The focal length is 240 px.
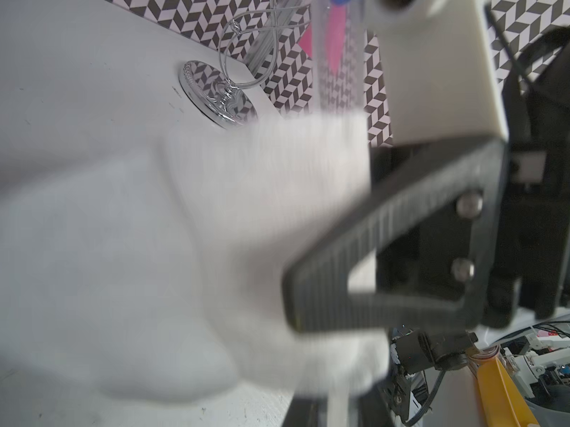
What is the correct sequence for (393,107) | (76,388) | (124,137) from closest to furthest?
(393,107), (76,388), (124,137)

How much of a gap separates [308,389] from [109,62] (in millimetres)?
458

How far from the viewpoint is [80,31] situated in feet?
1.24

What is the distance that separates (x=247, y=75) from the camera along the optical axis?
696 mm

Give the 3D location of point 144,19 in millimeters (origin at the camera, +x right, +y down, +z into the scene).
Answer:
(-242, -322, 496)

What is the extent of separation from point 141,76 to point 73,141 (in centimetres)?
17.3

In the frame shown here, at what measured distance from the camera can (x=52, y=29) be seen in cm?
34.9

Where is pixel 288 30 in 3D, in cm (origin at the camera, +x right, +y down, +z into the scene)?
(1.8, -46.4, 68.2)

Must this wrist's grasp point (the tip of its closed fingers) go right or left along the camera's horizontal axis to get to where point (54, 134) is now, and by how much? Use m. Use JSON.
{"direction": "left", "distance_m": 0.232}

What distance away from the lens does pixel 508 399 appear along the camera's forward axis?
1.509 feet

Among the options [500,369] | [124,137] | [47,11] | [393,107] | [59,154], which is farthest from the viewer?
[500,369]

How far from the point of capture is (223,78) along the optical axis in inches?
20.32

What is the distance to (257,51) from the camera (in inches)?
27.73

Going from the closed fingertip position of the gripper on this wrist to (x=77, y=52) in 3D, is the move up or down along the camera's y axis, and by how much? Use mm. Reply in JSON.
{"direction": "up", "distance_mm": 240}

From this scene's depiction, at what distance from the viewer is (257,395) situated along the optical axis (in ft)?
0.79

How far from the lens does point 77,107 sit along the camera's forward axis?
308 mm

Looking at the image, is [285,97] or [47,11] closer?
[47,11]

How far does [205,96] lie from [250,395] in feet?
1.41

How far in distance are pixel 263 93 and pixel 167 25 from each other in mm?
248

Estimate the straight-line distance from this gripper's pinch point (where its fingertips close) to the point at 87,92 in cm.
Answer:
38.4

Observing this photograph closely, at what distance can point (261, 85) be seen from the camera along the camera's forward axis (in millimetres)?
753

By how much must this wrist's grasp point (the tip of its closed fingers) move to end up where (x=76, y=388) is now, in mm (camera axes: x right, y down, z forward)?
(-154, 54, 89)

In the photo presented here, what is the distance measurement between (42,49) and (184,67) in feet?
0.59

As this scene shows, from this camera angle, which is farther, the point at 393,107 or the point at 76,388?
the point at 76,388

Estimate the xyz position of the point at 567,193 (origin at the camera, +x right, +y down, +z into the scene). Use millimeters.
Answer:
(92, -7, 64)

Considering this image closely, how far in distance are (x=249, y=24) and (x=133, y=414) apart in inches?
29.01
